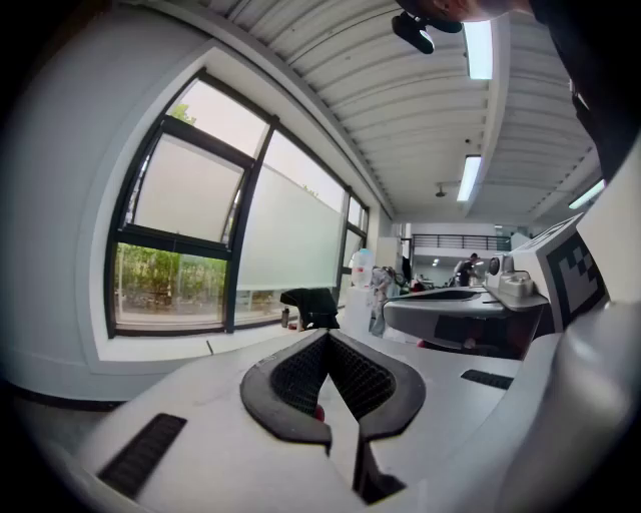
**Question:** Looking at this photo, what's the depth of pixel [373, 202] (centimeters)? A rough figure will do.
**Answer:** 308

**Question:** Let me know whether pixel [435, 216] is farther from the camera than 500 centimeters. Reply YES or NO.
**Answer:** NO

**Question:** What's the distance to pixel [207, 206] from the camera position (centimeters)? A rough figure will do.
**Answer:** 103

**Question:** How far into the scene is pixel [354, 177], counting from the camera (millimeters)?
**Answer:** 2292

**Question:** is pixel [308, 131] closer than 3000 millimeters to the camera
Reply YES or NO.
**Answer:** YES

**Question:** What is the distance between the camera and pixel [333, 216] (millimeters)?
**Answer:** 2327

